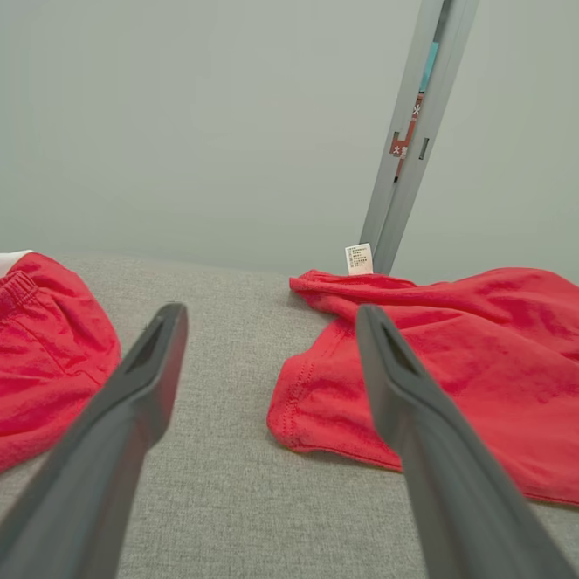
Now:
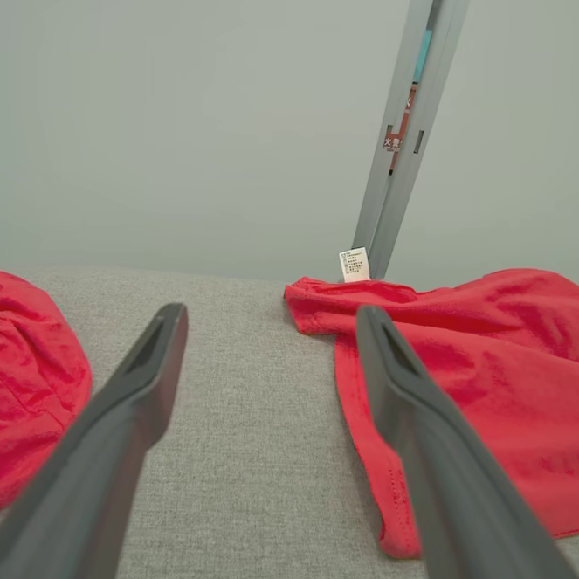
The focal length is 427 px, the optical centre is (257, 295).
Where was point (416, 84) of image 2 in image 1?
[422, 93]
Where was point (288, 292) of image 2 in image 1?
[294, 284]
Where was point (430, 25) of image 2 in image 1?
[437, 38]
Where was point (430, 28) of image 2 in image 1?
[436, 40]
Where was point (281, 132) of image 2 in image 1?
[293, 136]
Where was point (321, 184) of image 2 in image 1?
[330, 187]
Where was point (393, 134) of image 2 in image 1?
[400, 141]
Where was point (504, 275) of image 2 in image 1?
[500, 272]
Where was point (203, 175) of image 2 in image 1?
[218, 175]
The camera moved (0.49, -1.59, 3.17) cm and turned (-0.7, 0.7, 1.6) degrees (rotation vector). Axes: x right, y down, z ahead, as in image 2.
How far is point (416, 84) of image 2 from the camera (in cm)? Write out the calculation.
In image 1: (422, 93)
Lens distortion: small
Without the rotation = (422, 93) rotated by (0.7, -0.7, -1.6) degrees = (411, 83)
Parallax in x = 411 - 416 = -5 px, too small to triangulate
Estimated depth ≈ 62.5 cm
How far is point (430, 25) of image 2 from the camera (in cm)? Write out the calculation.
In image 1: (437, 38)
Lens distortion: small
Without the rotation = (437, 38) rotated by (0.7, -0.7, -1.6) degrees = (425, 27)
Parallax in x = 425 - 430 = -5 px, too small to triangulate
Estimated depth ≈ 59.0 cm
